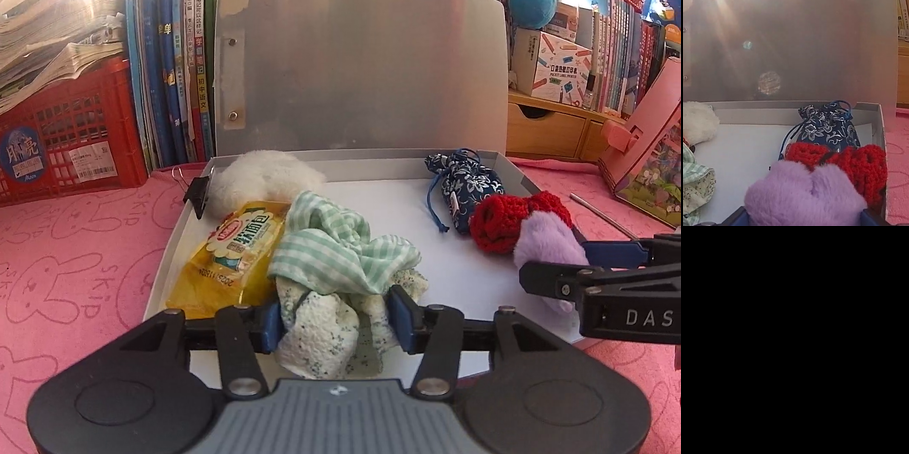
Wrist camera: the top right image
How far does the camera sit from pixel x=835, y=126?

24.6 cm

Please report the distance between the lens and the purple plush at pixel x=804, y=210.

11.8 cm

camera to pixel x=688, y=124 distance pls

28.5 cm

Camera distance of pixel x=857, y=180?

16.9 cm

Out of pixel x=695, y=213 and pixel x=907, y=15, which is closer in?

pixel x=695, y=213

camera to pixel x=753, y=113 distance pls

32.5 cm

